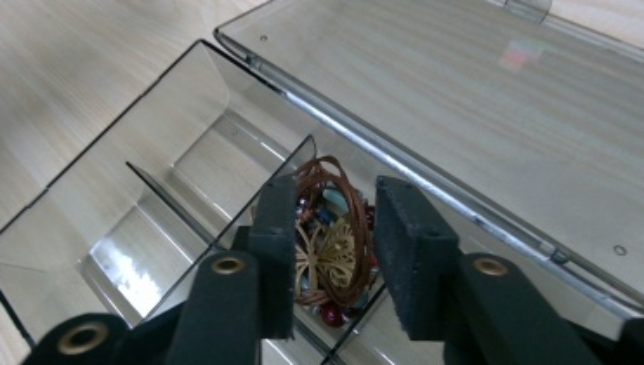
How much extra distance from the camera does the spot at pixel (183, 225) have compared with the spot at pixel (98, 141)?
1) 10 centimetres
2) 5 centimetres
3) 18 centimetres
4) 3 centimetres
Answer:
4
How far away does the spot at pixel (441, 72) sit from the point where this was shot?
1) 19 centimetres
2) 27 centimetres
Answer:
1
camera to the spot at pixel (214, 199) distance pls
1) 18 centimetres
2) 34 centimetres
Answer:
1
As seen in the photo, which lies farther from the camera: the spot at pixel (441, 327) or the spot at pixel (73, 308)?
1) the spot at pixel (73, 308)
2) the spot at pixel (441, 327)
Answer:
1
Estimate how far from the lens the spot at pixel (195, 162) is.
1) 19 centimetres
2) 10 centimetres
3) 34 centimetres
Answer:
1
